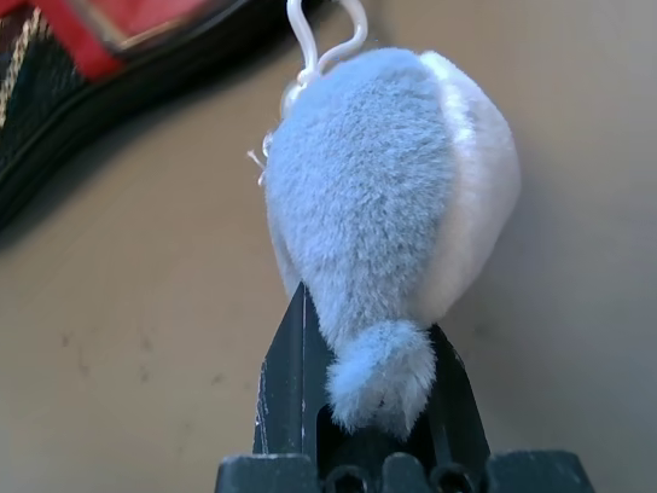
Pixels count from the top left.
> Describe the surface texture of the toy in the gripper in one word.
Fuzzy
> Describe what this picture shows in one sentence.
A black gripper holds a small light blue and white plush toy with a white plastic loop above a tan surface, with part of a black and red item at the upper left.
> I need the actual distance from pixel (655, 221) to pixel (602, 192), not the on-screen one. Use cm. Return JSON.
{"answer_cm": 1.9}
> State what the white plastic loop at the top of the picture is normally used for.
It is used to hang or attach an item to something such as a bag or keys.
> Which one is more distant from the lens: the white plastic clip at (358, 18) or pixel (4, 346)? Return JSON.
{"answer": "pixel (4, 346)"}
